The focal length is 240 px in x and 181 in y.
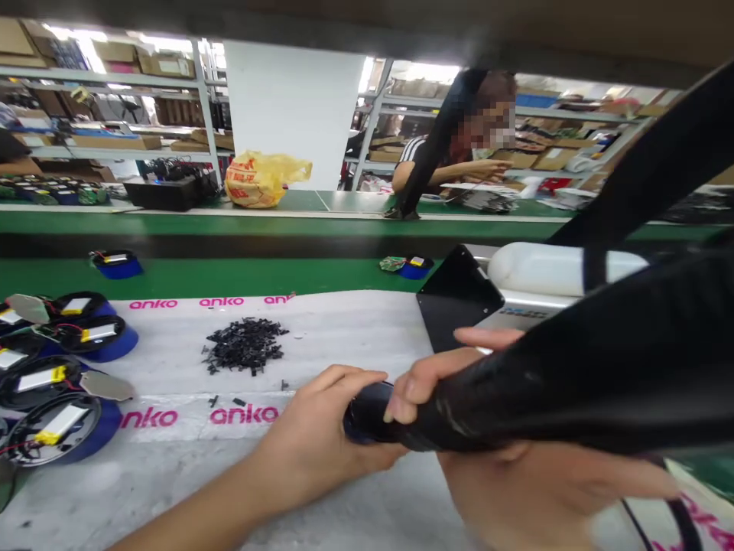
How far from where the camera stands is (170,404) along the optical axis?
19.7 centimetres

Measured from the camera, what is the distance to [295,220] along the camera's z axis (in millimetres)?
695

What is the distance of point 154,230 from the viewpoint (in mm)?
519

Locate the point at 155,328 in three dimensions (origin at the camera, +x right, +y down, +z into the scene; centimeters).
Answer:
(-27.0, 9.3, 24.9)

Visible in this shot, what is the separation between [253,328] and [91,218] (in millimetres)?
657

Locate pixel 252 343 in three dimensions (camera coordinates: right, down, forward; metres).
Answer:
(-0.137, 0.112, 0.267)

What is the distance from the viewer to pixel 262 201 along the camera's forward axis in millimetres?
637

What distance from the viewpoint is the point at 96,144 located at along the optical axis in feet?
3.647

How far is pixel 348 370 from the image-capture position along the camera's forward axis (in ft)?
0.776

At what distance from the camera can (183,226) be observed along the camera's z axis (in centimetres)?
55.6

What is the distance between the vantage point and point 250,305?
1.068 feet

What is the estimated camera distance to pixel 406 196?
2.413ft

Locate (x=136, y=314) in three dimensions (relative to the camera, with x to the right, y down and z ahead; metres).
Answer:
(-0.313, 0.073, 0.257)
